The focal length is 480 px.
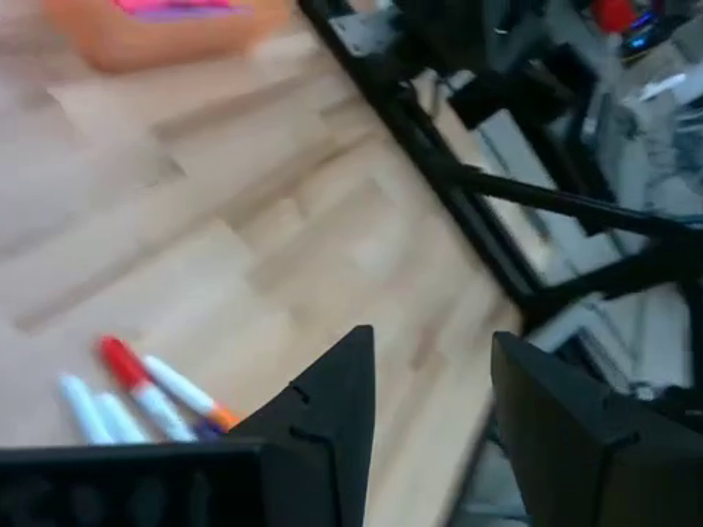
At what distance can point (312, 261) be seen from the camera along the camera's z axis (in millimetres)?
428

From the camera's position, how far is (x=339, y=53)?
57.1 cm

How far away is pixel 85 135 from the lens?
0.345 m

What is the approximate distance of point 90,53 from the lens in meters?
0.364

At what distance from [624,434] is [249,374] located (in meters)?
0.316

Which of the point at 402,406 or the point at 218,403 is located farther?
the point at 402,406

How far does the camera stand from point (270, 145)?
0.450 meters

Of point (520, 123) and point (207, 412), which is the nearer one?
point (207, 412)

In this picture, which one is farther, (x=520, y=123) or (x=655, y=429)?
(x=520, y=123)

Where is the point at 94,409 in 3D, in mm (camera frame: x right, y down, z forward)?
(-144, 82, 279)

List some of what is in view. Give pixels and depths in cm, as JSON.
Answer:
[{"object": "markers", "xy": [151, 404], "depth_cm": 29.6}]

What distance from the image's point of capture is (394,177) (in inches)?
21.71

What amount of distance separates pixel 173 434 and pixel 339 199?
267 millimetres

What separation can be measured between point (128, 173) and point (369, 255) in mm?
223

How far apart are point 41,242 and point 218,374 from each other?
0.135 meters

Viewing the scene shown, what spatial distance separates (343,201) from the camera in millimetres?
483

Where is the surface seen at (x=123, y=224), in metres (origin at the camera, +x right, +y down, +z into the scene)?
(-0.153, -0.026, 0.337)

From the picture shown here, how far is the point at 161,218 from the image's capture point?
35.6 centimetres
